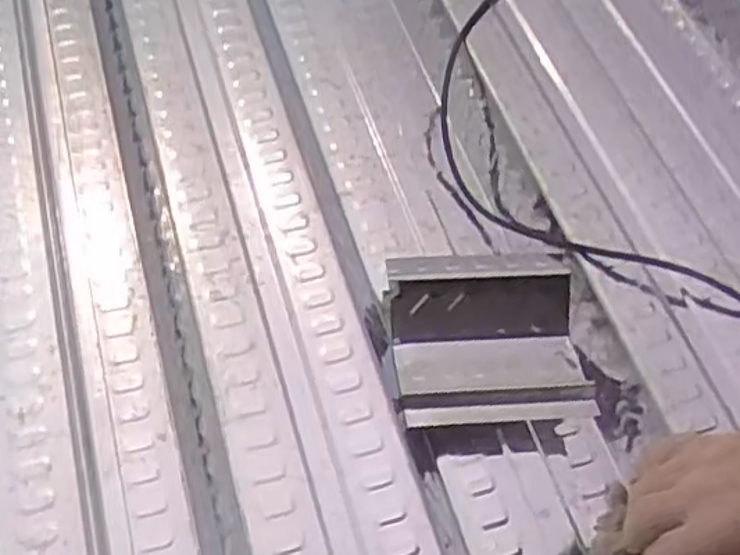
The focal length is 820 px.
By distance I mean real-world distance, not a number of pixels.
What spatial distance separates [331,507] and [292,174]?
0.955 ft

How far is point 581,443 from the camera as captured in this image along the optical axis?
67.7 centimetres

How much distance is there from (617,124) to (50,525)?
0.620 m

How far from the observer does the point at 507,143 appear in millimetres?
785

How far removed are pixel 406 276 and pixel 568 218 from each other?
157 millimetres

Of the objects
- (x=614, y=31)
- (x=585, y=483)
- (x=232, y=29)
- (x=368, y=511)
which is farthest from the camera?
(x=614, y=31)

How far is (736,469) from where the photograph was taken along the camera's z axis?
57.7 cm

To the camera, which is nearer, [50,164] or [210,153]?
[210,153]

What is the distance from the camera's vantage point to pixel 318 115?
802mm

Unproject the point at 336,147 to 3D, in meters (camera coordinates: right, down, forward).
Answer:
(-0.032, -0.125, 0.789)

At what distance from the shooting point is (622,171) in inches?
29.93

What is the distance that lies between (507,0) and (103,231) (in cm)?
46.7

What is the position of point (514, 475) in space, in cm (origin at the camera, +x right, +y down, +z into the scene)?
(11.5, 15.7, 64.9)

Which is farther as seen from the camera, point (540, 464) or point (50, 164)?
point (50, 164)

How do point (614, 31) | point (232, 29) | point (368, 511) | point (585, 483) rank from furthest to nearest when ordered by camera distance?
point (614, 31) → point (232, 29) → point (585, 483) → point (368, 511)

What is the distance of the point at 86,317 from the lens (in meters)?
0.678

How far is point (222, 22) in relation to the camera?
2.560 feet

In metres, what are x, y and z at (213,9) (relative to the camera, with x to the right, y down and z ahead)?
(-0.143, -0.245, 0.742)

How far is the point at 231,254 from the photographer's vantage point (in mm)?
669

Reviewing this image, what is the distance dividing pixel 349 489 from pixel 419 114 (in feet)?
1.375

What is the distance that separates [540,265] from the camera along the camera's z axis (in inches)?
27.80

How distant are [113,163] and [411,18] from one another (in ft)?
1.097

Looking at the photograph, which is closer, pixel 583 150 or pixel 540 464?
pixel 540 464
